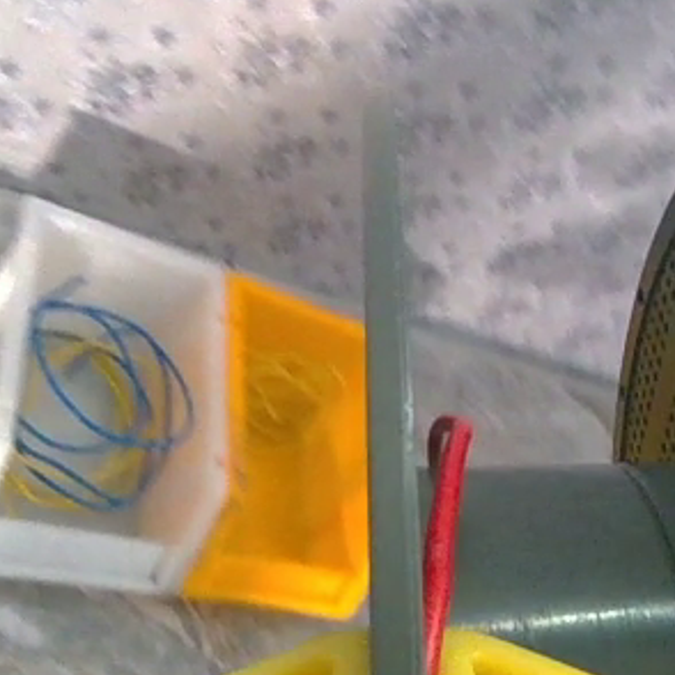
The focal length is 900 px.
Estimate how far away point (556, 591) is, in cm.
11.4
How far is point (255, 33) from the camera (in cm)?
49.5
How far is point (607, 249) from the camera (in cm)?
74.7
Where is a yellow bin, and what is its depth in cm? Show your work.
Position in the image: (288, 542)
Opposite edges: (272, 607), (316, 307)
Size in pixels = √((316 − 272)² + (607 − 307)²) = 303 px
Physical size ≈ 18.3 cm
Distance = focal length × physical size ÷ size in pixels = 900 × 18.3 ÷ 303 = 54.4 cm
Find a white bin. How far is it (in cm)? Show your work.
Position in the image: (141, 549)
Opposite edges: (73, 582), (113, 228)
Size in pixels = √((113 − 73)² + (582 − 228)²) = 356 px
Physical size ≈ 18.5 cm
Distance = focal length × physical size ÷ size in pixels = 900 × 18.5 ÷ 356 = 46.8 cm
